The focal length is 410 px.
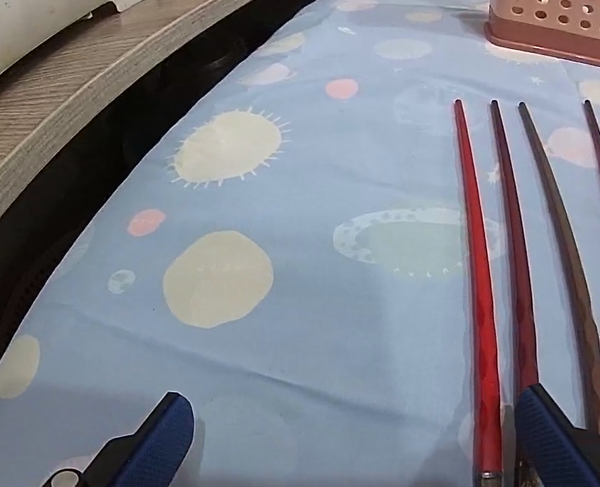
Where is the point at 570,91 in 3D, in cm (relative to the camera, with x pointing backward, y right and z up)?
(-22.0, 17.6, 10.7)

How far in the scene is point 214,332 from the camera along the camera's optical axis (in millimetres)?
148

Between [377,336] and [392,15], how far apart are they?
0.32 m

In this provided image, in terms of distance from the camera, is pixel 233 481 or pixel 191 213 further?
pixel 191 213

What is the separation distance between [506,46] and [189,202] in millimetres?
267

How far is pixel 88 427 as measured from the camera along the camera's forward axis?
129mm

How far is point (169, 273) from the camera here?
171mm

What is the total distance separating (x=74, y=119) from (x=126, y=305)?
9.6 cm

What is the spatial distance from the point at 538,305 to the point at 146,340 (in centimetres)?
14.8

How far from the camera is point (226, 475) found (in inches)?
4.42

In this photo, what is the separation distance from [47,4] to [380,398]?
315mm

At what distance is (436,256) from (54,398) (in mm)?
165

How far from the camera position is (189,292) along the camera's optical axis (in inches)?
6.38

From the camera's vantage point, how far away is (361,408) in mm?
120

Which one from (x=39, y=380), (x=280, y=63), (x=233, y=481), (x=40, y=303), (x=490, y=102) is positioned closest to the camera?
(x=233, y=481)

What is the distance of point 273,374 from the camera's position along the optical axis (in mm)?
133

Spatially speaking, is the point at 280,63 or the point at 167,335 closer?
the point at 167,335

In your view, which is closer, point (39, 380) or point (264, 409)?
point (264, 409)

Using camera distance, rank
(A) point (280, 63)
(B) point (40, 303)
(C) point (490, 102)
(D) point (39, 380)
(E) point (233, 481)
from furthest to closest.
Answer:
(A) point (280, 63) → (C) point (490, 102) → (B) point (40, 303) → (D) point (39, 380) → (E) point (233, 481)

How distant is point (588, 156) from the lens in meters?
0.18

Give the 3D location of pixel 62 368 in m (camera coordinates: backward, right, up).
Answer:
(-0.148, -0.102, -0.050)

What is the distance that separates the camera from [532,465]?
3.73 inches

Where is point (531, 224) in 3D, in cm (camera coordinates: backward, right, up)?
(-15.4, 9.7, 0.9)
